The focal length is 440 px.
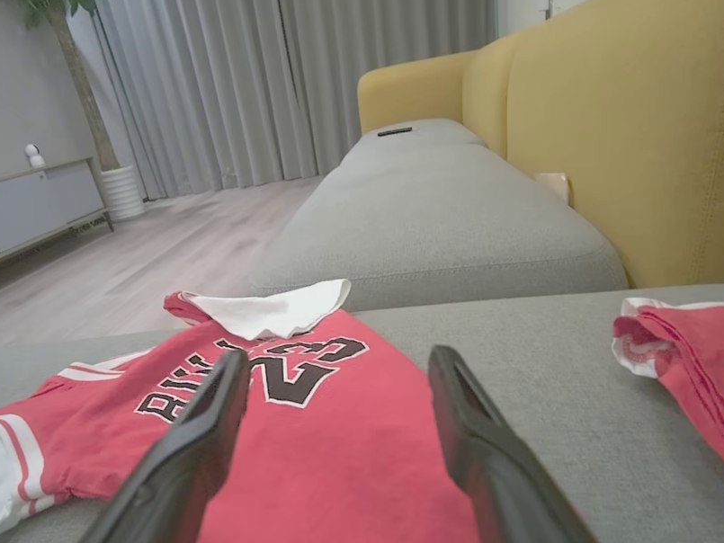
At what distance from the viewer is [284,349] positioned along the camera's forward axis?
331mm

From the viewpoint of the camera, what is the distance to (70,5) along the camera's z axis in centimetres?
292.6

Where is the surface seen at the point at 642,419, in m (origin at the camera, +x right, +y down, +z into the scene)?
(0.154, 0.081, 0.242)

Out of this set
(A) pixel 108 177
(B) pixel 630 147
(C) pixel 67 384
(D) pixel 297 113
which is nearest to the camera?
(C) pixel 67 384

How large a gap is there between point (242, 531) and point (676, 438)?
223 mm

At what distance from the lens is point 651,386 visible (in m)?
0.27

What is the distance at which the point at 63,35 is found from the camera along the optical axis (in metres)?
2.92

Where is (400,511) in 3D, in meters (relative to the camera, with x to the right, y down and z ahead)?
(0.017, 0.106, 0.185)

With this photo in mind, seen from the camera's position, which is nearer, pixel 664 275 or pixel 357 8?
pixel 664 275

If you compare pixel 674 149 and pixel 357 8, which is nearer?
pixel 674 149

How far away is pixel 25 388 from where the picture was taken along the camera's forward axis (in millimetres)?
376

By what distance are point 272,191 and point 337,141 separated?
0.74 meters

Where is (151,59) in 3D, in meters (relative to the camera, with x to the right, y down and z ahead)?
(-1.682, -1.685, 3.638)

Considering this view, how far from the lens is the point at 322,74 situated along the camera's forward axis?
355.9 cm

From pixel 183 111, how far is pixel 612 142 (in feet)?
12.22

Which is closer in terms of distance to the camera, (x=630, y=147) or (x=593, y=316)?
(x=593, y=316)

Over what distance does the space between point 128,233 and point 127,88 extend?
1.59 m

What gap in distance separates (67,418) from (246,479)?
6.82 inches

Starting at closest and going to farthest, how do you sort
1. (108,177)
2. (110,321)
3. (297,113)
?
(110,321), (108,177), (297,113)

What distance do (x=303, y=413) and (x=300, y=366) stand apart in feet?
0.16

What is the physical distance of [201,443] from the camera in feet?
0.25

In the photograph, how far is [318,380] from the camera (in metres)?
0.27

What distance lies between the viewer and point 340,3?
11.107 feet
